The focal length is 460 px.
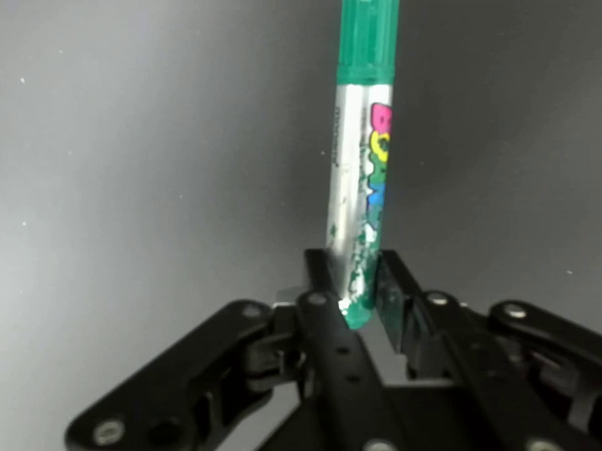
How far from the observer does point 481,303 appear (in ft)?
0.849

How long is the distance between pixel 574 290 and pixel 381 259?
0.153m

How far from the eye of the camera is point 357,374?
0.091m

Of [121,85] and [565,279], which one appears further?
[565,279]

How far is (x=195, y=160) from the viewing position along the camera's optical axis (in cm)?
20.8

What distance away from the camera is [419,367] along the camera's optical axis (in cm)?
12.8

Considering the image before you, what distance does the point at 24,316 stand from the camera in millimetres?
246

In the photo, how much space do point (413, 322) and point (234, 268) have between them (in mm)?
125

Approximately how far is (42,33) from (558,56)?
0.209 m

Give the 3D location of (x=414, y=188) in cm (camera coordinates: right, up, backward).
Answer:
(5.3, 1.8, -22.2)

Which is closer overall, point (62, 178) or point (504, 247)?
point (62, 178)

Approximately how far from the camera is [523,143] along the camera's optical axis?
0.215 meters

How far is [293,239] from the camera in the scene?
232 mm

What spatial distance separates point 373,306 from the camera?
0.169 meters

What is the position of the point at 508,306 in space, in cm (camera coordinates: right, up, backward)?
(5.5, -2.2, -12.7)

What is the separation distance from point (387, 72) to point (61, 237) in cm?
17.4

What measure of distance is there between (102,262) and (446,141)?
0.178 metres

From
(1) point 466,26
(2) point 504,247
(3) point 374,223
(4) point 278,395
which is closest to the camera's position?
(3) point 374,223

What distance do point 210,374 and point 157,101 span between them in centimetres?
13.6

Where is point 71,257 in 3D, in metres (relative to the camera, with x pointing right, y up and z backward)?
(-0.118, -0.016, -0.229)

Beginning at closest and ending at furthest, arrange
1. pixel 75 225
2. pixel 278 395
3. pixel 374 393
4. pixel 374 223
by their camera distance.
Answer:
1. pixel 374 393
2. pixel 374 223
3. pixel 75 225
4. pixel 278 395

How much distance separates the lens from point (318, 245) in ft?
0.769

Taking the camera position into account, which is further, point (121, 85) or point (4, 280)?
point (4, 280)
